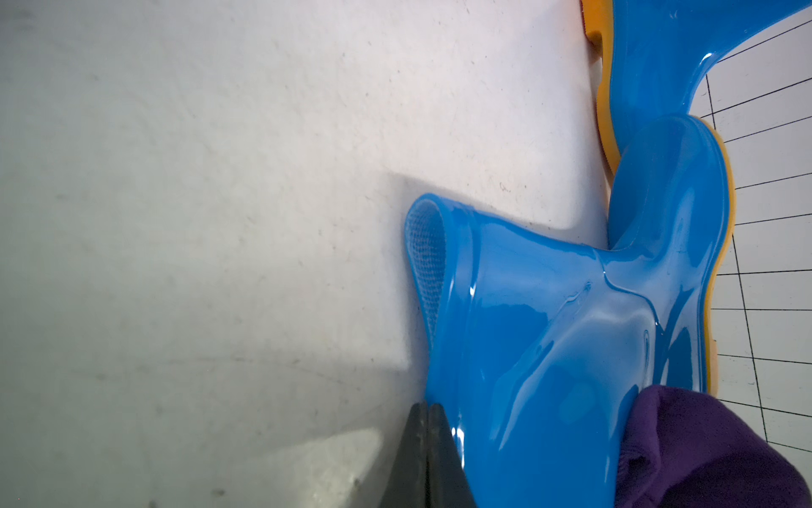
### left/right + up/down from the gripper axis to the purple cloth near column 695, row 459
15.3 centimetres right; 7.4 centimetres down

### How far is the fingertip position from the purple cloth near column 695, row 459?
17.2 centimetres

